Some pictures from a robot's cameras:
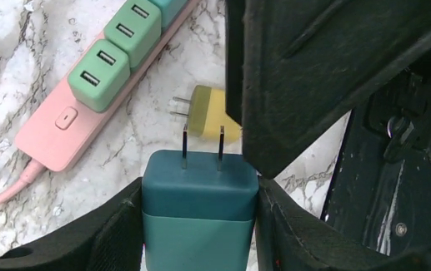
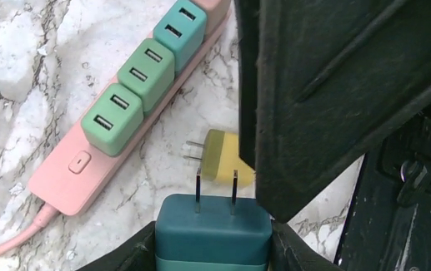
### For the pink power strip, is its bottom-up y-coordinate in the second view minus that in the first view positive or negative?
Negative

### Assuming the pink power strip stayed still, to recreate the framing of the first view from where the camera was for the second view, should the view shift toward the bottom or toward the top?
Toward the bottom

